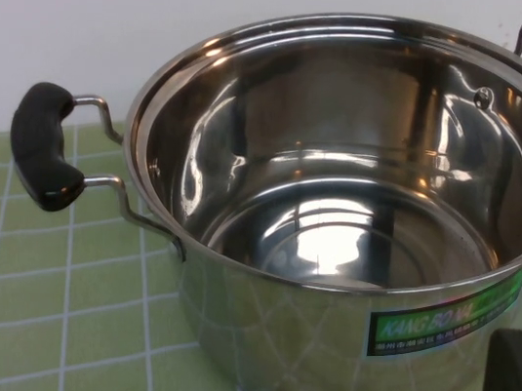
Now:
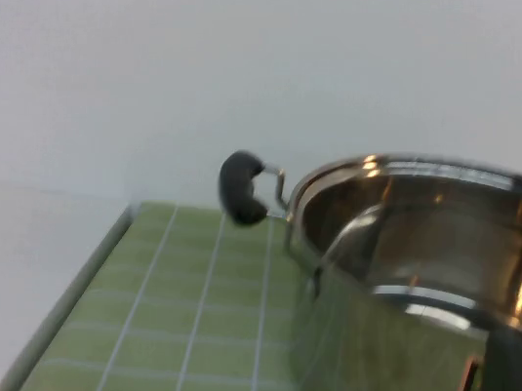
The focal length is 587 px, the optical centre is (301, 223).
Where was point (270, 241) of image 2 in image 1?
hidden
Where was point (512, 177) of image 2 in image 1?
[391, 24]
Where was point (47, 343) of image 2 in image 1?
out of view
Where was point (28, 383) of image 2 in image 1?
out of view
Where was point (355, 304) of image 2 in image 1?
[230, 271]
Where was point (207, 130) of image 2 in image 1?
[13, 34]
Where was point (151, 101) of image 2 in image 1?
out of view
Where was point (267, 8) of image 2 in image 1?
out of view
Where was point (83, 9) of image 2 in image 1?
out of view
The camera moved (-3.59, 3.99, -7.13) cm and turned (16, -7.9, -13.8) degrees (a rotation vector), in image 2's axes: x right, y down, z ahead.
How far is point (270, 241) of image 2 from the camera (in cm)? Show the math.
In image 1: hidden, so can't triangulate
Estimated depth: about 58.2 cm
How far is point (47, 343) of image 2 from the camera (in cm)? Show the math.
In image 1: out of view, so can't triangulate
Estimated depth: about 43.2 cm
